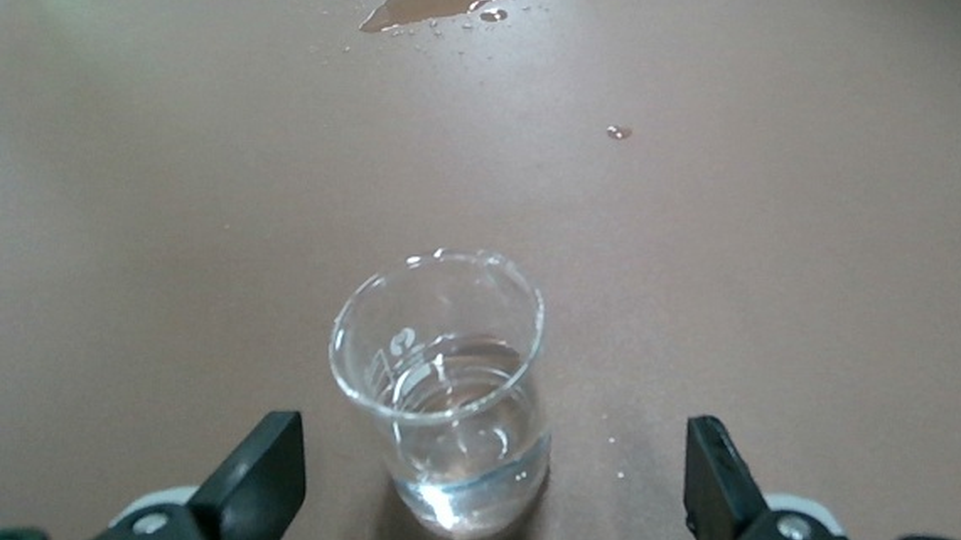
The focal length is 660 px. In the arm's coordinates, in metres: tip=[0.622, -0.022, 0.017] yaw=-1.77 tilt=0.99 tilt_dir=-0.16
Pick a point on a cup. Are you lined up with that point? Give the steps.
Cup: pixel (445, 394)
Going straight down, the gripper lands at: (510, 473)
Offset right in the picture ≈ -0.021 m
Offset up in the picture ≈ 0.026 m
Picture right, in the arm's axes = (cos(yaw), sin(yaw)) = (cos(-1.77), sin(-1.77)) = (-0.198, -0.980)
Picture up, in the arm's axes = (-sin(yaw), cos(yaw)) = (0.980, -0.198)
Move = offset right × picture right + offset up × picture up = -0.021 × (-0.198, -0.980) + 0.026 × (0.980, -0.198) = (0.030, 0.015) m
Target = tip + move = (0.622, -0.022) + (0.030, 0.015) = (0.652, -0.007) m
Length of the move = √(0.030² + 0.015²) = 0.034 m
Lined up (within 0.02 m)? 0.034 ≥ 0.02, so no
